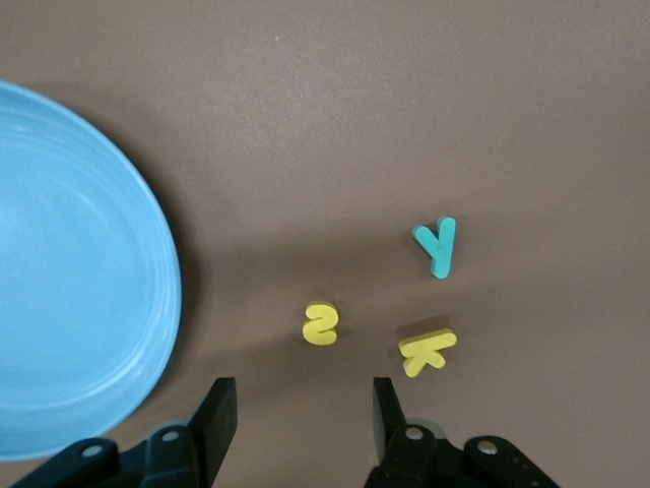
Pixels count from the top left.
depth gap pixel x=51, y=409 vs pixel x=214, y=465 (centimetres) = 9.3
